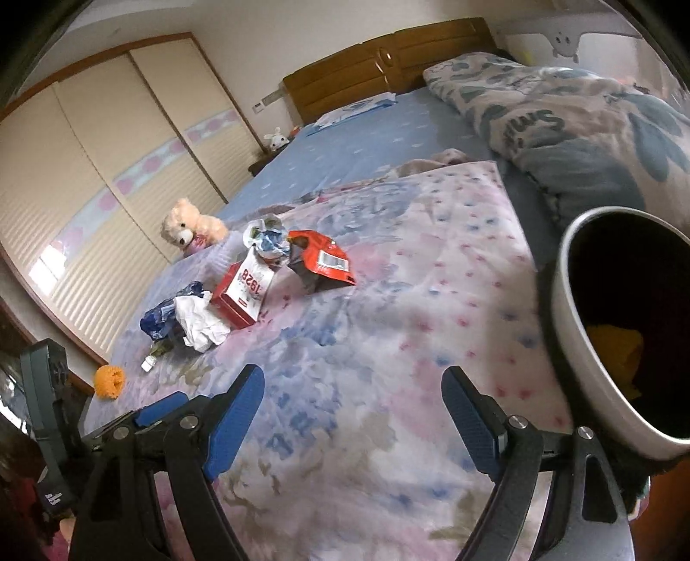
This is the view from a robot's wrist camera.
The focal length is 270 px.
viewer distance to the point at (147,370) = 0.30 m.
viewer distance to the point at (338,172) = 0.77 m.
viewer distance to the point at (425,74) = 1.37 m.
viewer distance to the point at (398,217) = 0.29 m.
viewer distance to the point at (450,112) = 0.84 m.
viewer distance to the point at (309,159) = 1.08 m.
